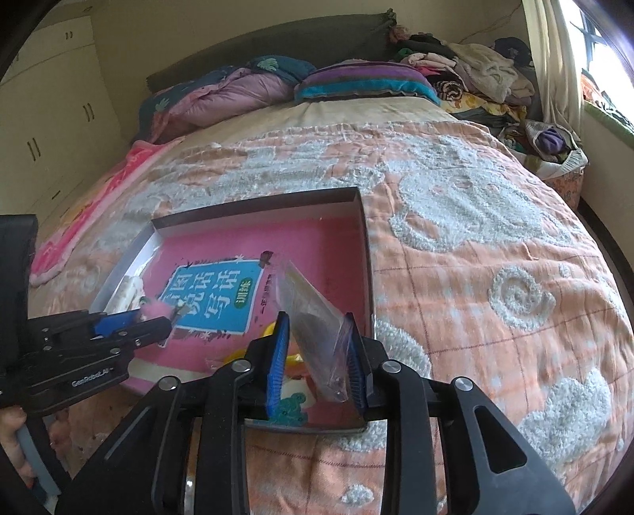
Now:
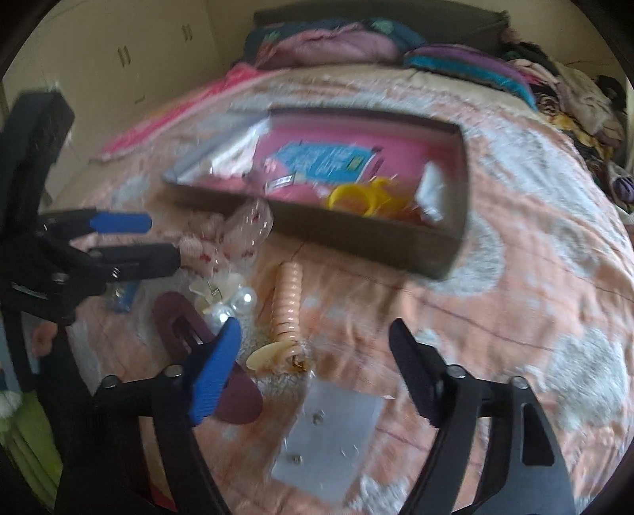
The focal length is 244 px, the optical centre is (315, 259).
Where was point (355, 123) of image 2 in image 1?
[238, 220]
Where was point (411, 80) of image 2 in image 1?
[303, 120]
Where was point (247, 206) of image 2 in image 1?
hidden
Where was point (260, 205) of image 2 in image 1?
hidden
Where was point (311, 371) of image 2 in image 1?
out of view
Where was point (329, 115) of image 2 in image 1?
[210, 217]
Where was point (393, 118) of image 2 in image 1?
[278, 203]
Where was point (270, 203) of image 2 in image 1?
hidden
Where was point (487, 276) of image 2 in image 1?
hidden
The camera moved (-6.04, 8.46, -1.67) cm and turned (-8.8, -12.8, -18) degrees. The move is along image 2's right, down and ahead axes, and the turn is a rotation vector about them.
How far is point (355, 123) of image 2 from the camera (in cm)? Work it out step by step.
Same point in image 1: (238, 220)
Lens distortion: too large to triangulate
Depth by eye ≈ 30.3 cm
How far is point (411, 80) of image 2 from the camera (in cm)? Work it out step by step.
Same point in image 1: (303, 120)
Lens distortion: too large to triangulate
Depth by eye ≈ 60.2 cm
